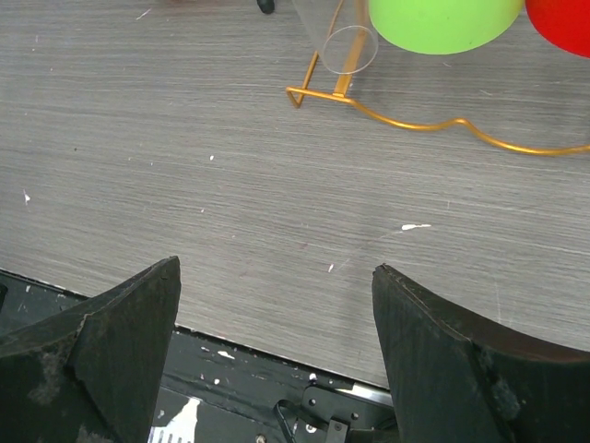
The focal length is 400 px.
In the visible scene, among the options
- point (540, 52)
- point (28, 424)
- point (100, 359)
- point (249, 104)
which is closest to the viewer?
point (28, 424)

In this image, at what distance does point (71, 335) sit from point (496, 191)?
1.231 feet

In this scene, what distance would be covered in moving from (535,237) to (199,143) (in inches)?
14.04

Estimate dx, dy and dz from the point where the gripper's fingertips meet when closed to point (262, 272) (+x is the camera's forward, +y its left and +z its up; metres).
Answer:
(0.266, 0.026, -0.036)

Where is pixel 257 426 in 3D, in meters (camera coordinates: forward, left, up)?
(0.386, 0.037, -0.201)

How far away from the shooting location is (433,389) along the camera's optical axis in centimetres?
9.0

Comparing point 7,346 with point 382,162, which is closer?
point 7,346

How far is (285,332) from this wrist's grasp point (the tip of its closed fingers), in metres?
0.266

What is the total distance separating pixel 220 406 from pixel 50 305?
10.05 inches

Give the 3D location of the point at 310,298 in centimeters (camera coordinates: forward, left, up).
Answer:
(39.8, -1.5, -7.7)

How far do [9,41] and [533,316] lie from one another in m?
0.771

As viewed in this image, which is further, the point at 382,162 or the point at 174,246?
the point at 174,246

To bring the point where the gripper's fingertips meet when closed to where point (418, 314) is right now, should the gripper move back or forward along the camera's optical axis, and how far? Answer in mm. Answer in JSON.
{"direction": "back", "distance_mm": 52}

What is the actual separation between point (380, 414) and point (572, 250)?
218 millimetres

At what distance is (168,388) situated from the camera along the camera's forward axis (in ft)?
1.370

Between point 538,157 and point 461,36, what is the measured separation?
21.6 centimetres

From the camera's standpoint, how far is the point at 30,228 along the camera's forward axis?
1.677ft

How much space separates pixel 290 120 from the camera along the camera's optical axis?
438 mm

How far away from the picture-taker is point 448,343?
0.081 metres

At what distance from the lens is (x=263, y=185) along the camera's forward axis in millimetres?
433

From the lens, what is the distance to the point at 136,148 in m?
0.487

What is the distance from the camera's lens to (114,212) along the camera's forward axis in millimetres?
480

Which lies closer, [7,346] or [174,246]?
[7,346]

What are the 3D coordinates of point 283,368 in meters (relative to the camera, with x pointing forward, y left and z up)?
(0.392, 0.012, -0.145)

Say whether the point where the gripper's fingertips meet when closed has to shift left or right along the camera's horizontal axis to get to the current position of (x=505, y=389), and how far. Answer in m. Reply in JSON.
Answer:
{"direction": "right", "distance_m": 0.041}

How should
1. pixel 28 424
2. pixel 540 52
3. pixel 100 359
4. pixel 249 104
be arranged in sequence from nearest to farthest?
1. pixel 28 424
2. pixel 100 359
3. pixel 540 52
4. pixel 249 104

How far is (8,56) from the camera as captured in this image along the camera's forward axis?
583 mm
